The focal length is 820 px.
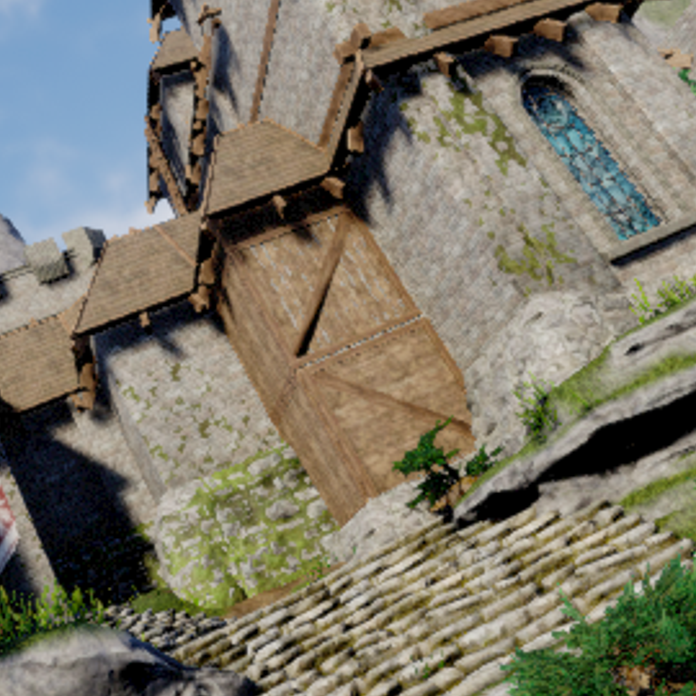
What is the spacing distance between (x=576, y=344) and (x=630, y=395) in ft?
5.14

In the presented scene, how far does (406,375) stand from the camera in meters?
16.6

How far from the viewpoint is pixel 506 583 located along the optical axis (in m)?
11.1

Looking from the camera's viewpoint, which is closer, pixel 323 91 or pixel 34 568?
pixel 34 568

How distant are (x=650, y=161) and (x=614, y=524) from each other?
775 cm

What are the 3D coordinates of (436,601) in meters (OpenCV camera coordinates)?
(1.15, 3.45, 11.23)

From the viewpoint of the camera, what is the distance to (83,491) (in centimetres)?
1995

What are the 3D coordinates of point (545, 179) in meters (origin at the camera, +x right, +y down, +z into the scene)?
(3.50, -3.04, 15.62)

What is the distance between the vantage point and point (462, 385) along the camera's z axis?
16.7m

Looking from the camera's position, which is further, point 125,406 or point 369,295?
point 125,406

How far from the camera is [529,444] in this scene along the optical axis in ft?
42.6

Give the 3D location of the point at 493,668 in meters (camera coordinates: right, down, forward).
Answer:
(1.64, 3.73, 9.67)

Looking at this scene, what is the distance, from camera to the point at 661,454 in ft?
40.6

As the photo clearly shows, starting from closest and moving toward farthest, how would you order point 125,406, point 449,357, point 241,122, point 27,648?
point 27,648
point 449,357
point 125,406
point 241,122

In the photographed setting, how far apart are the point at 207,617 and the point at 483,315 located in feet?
25.4

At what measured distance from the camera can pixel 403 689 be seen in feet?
32.6

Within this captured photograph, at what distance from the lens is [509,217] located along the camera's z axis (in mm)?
14983

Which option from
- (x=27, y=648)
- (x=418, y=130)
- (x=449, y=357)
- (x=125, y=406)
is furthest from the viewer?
(x=125, y=406)

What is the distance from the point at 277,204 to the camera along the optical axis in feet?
56.1

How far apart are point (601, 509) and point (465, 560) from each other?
6.88ft

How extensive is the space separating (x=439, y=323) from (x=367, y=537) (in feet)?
15.7

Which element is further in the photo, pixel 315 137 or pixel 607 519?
pixel 315 137

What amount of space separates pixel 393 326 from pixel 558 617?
7.88m
